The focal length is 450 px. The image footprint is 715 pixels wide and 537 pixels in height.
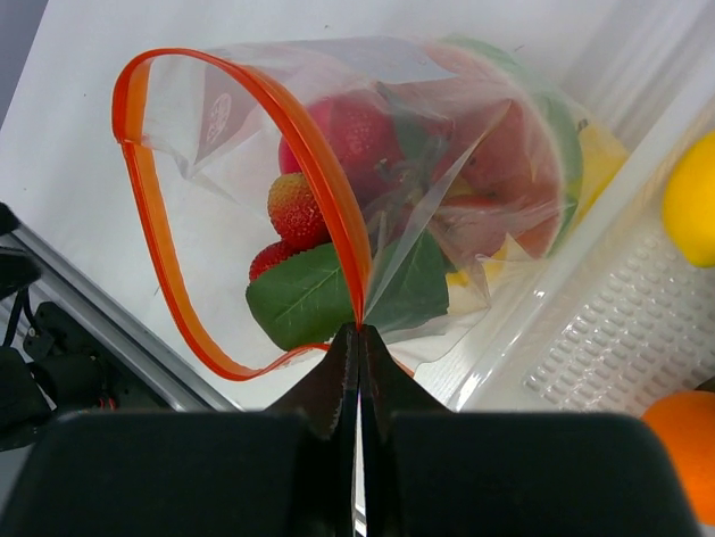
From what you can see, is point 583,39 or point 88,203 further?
point 88,203

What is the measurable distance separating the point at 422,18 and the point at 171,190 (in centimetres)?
28.3

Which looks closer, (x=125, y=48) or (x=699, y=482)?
(x=699, y=482)

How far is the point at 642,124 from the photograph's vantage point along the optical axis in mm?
314

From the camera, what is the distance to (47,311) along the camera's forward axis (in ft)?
1.61

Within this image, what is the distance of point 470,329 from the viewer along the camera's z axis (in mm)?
339

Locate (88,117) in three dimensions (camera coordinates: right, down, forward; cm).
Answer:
(-28.8, -16.1, 47.7)

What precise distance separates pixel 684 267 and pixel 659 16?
0.18 metres

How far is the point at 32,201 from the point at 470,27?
1.650ft

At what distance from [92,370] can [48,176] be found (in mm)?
225

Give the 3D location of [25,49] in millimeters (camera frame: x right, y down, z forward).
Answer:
(-374, -247, 505)

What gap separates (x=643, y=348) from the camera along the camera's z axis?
31.6 centimetres

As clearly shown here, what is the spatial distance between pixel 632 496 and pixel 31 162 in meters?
0.63

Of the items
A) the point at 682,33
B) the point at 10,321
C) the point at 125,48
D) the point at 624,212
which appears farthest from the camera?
the point at 10,321

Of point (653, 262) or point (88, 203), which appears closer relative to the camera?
point (653, 262)

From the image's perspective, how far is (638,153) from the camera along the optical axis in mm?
229

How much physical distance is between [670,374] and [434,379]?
0.556 feet

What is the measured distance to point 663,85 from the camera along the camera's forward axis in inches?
12.14

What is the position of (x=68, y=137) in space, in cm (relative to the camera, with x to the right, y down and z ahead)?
(-31.5, -14.4, 48.8)

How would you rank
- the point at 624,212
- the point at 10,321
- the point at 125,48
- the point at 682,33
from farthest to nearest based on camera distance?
the point at 10,321, the point at 125,48, the point at 682,33, the point at 624,212

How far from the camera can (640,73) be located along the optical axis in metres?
0.31

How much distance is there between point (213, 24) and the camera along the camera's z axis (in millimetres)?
420

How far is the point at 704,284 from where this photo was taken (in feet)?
0.99
